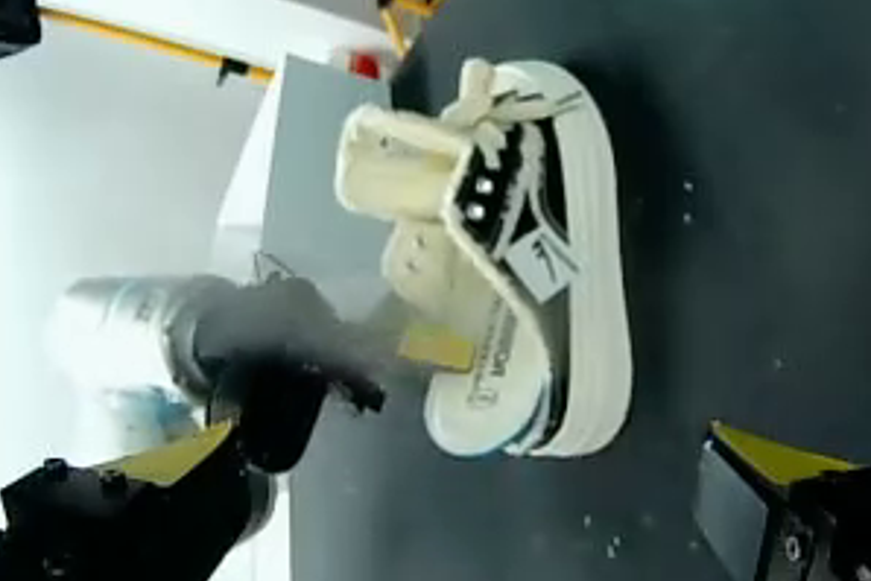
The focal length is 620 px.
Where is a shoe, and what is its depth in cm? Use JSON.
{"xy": [495, 188], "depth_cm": 32.6}
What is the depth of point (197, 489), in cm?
8.8
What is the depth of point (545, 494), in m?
0.343
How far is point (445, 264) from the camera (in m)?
0.368
